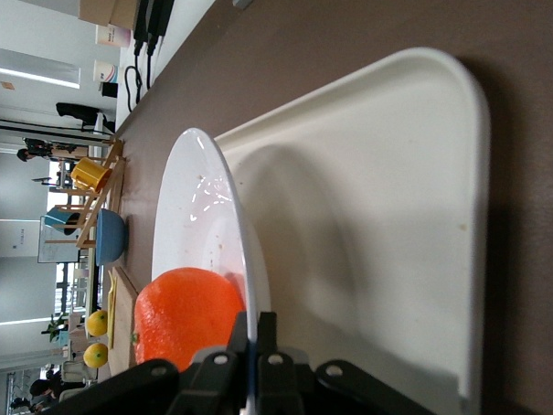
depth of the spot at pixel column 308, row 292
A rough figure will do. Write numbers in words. One hundred ninety-five millimetres
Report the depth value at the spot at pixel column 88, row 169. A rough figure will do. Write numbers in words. Nine hundred one millimetres
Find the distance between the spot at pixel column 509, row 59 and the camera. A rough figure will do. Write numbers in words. One hundred eleven millimetres
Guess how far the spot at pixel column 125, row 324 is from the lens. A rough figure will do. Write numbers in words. Six hundred sixty-four millimetres
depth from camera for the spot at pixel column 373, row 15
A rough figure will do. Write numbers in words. One hundred sixty-six millimetres
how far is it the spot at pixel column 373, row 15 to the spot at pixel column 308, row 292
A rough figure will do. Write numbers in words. One hundred forty-four millimetres
